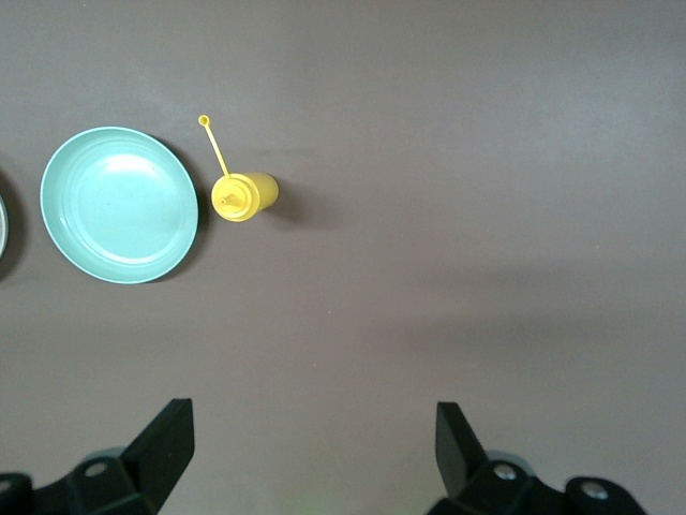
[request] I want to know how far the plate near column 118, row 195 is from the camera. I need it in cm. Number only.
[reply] 53.9
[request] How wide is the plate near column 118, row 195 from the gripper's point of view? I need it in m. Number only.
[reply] 0.198
